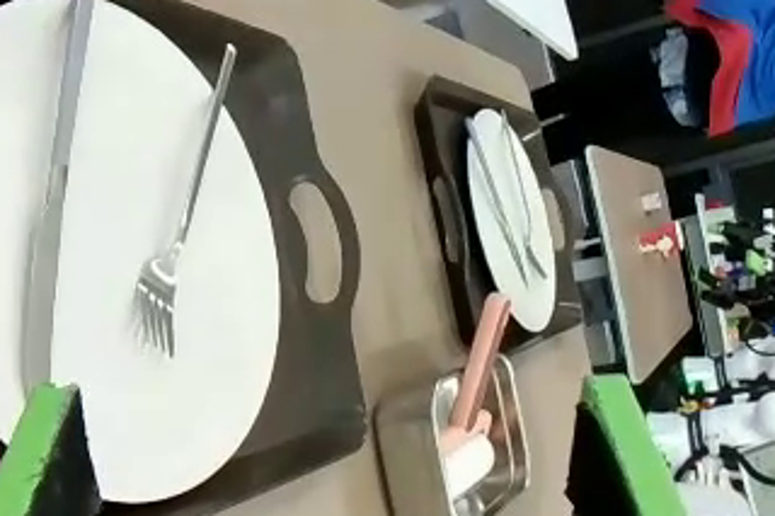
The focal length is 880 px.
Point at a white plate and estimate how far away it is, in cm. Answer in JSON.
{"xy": [519, 187], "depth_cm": 107.7}
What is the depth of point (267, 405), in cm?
52.2
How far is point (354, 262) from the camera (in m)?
0.607
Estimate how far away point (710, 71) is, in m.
3.000
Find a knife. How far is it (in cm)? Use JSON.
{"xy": [49, 219], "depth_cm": 39.3}
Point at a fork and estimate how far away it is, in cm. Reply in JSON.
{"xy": [158, 277], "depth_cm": 45.2}
